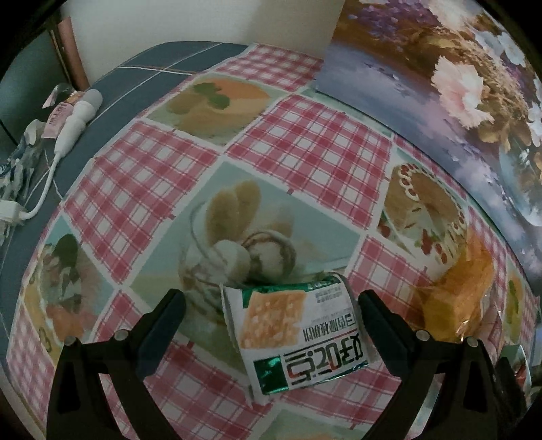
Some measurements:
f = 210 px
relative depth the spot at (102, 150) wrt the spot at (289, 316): 5.9 cm
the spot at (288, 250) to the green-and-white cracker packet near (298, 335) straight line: 5.4 cm
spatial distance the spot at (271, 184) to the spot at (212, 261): 6.6 cm
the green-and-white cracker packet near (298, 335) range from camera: 8.9 cm
